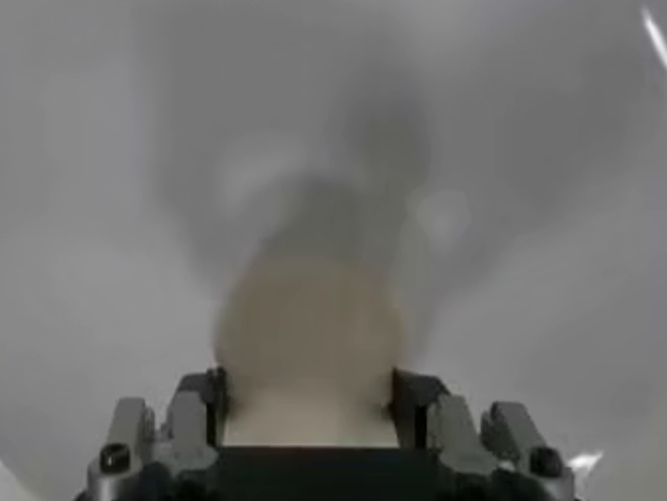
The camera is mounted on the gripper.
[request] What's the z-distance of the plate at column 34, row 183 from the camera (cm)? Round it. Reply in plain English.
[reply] Roughly 23 centimetres.
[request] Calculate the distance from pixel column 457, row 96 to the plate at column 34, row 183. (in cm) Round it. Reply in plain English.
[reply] Estimated: 16 centimetres.
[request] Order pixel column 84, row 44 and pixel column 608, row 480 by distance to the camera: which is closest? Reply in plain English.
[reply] Pixel column 84, row 44 is closest.
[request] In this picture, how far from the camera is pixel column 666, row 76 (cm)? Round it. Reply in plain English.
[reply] Approximately 26 centimetres.
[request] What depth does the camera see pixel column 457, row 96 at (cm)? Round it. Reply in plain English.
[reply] Close to 25 centimetres.
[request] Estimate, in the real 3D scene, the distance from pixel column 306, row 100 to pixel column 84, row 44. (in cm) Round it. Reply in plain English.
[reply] The distance is about 8 centimetres.
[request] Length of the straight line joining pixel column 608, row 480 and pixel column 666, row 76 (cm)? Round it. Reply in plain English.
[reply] 17 centimetres or so.
